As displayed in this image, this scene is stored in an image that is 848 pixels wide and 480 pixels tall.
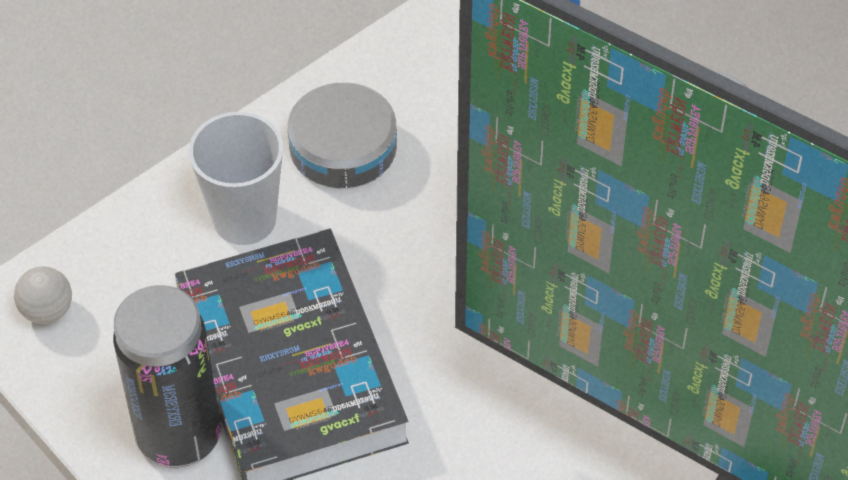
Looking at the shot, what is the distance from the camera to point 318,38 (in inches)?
109.53

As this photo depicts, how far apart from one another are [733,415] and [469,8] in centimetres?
33.0

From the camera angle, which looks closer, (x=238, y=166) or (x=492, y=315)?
(x=492, y=315)

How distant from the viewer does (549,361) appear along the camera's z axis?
4.762 feet

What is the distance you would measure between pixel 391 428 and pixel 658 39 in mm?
1351

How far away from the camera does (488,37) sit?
1225mm

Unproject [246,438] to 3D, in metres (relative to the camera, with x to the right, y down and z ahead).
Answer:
(-0.125, 0.140, 1.516)

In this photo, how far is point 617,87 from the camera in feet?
3.898

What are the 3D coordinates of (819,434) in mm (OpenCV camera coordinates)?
(242, 119, 1321)

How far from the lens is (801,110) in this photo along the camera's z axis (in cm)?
271.1

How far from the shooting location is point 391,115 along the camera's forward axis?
5.508ft

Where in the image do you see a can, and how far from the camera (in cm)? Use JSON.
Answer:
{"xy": [342, 135], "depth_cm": 166.7}

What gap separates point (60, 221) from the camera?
2.617 meters

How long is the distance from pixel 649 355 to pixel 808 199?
0.786ft

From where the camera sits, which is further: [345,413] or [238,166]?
[238,166]

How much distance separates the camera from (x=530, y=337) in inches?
56.82

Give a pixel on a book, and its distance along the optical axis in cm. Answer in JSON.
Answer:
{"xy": [294, 360], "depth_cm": 155.3}

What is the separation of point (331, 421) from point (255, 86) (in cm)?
126.4

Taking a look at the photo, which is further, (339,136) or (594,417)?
(339,136)
